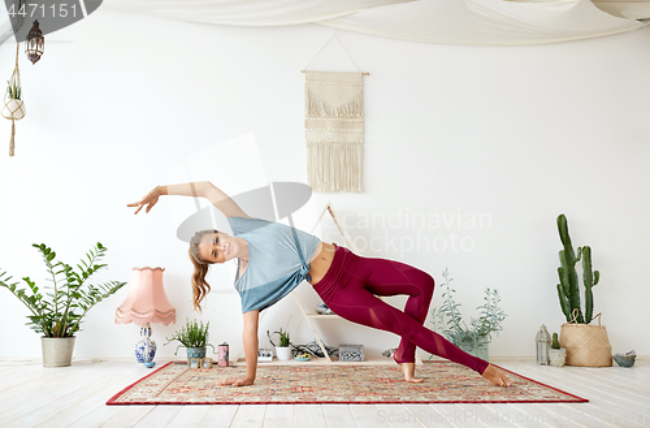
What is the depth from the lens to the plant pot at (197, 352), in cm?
362.1
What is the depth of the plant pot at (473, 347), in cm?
384.6
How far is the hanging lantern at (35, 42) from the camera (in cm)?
367.4
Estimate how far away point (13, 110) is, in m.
3.953
